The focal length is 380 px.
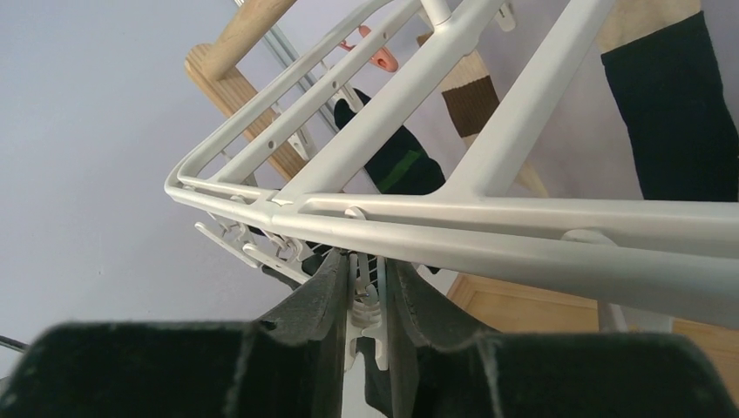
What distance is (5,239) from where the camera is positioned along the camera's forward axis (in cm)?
51.2

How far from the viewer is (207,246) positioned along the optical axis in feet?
2.186

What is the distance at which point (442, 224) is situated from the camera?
0.397ft

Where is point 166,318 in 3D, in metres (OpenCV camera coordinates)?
(-0.348, 0.184, 0.630)

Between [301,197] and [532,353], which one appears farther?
[301,197]

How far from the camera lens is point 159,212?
620 millimetres

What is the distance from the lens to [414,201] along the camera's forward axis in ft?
0.416

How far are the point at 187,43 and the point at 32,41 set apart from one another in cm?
20.3

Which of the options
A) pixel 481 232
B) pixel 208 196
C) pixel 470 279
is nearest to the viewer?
pixel 481 232

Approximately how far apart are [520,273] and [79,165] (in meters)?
0.670

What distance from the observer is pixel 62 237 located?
548 millimetres

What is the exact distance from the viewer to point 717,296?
71 millimetres

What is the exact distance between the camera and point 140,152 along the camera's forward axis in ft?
1.977

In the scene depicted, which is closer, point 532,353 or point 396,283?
point 532,353

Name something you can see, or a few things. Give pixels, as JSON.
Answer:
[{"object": "white clip", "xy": [367, 300]}]

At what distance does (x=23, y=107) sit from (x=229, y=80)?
34.2cm

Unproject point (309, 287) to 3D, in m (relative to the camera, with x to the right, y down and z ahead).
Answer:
(-0.017, 0.021, 0.099)

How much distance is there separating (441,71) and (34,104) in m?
0.608
